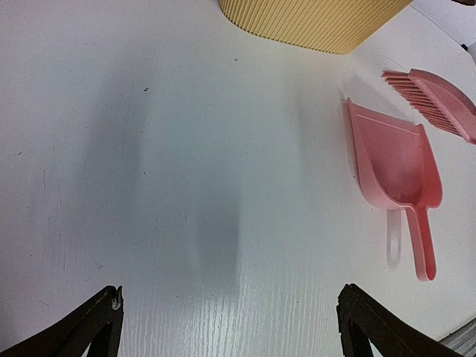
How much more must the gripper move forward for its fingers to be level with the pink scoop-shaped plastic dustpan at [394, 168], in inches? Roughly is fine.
7 inches
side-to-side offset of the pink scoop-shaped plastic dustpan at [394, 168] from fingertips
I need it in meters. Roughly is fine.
0.19 meters right
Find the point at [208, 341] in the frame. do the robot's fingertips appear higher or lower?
higher
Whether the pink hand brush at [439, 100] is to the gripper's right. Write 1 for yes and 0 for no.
1
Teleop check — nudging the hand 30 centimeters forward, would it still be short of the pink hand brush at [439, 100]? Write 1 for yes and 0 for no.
0
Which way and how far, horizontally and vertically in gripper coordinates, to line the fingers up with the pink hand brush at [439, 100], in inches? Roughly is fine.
8 inches right and 3 inches up
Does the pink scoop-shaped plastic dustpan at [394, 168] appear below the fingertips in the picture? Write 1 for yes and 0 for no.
0
